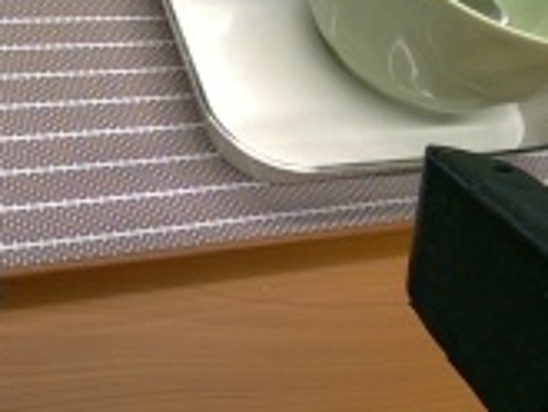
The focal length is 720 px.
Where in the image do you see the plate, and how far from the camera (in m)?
[237,11], 0.278 m

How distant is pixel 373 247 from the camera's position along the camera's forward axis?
0.232 metres

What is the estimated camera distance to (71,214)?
20.9 cm

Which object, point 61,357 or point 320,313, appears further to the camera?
point 320,313

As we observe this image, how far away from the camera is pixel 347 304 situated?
22.1cm

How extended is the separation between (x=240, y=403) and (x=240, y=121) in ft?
0.325

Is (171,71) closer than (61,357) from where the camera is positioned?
No

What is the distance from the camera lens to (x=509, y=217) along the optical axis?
0.090 metres

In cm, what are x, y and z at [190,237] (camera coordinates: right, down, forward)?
(-2.6, 1.0, 22.1)

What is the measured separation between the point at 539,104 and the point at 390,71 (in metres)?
0.074

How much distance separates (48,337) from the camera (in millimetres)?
181

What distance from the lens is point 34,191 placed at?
209 mm

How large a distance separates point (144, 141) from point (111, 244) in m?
0.040

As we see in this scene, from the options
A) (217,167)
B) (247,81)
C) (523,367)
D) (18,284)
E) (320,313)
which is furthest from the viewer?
(247,81)

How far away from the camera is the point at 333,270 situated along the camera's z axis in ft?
0.741

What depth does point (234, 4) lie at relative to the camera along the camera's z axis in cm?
27.9

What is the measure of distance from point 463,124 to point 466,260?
0.645 ft

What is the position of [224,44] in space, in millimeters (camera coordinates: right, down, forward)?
(-19, -59, 265)
